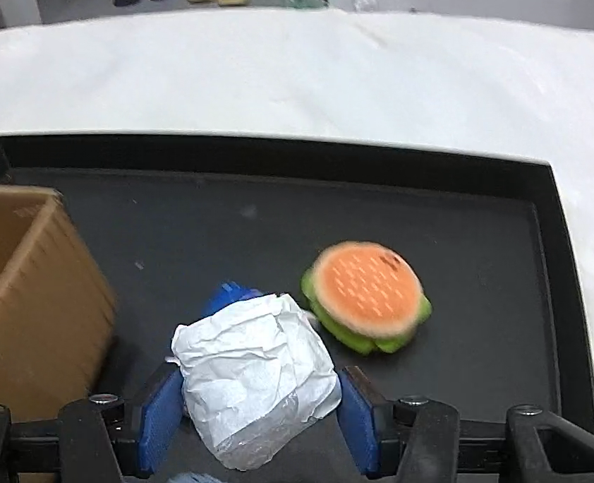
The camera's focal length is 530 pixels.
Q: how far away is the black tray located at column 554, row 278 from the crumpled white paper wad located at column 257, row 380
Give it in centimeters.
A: 23.0 centimeters
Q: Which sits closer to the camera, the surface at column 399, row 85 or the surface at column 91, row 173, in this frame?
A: the surface at column 91, row 173
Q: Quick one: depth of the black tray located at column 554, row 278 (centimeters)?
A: 28.6 centimeters
